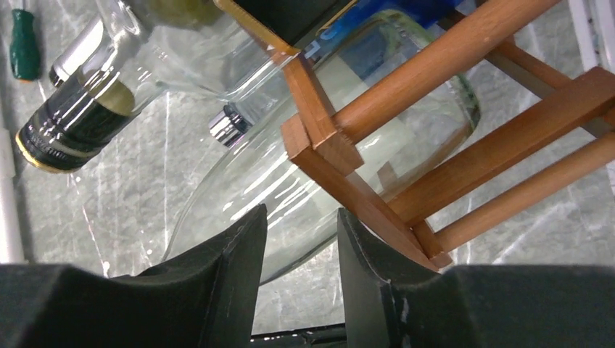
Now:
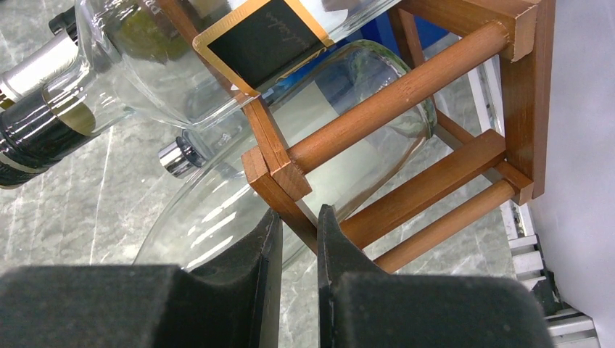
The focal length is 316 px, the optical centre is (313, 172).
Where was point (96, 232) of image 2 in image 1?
[167, 191]
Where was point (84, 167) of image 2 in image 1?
[149, 131]
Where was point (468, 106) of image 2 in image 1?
[563, 22]
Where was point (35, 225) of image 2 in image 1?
[117, 186]
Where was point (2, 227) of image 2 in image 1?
[92, 189]
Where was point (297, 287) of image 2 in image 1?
hidden
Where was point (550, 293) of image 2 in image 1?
out of view
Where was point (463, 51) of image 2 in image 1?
out of view
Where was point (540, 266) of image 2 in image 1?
out of view
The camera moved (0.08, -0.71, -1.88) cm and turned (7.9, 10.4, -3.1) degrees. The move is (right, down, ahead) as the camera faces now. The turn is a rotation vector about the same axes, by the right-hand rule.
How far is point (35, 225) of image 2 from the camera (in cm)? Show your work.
Same point in image 1: (117, 186)
Lens distortion: small
Without the rotation = (117, 186) rotated by (-7.9, -10.4, 3.1) degrees = (21, 222)
Shift in x = 21 - 35 = -14 px
Pixels from centre = 21 - 313 = -292 px
Depth = (focal length × move right - pixels from centre × move ahead) / shift = (316 × 0.08 - (-292) × (-1.88)) / (-14) = (25.28 - 548.96) / (-14) = -523.68 / (-14) = 37.4 cm
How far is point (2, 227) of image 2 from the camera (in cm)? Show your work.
Same point in image 1: (92, 189)
Lens distortion: small
Without the rotation = (92, 189) rotated by (-7.9, -10.4, 3.1) degrees = (-14, 224)
Shift in x = -14 - 2 = -16 px
Pixels from centre = -14 - 313 = -327 px
Depth = (focal length × move right - pixels from centre × move ahead) / shift = (316 × 0.08 - (-327) × (-1.88)) / (-16) = (25.28 - 614.76) / (-16) = -589.48 / (-16) = 36.8 cm
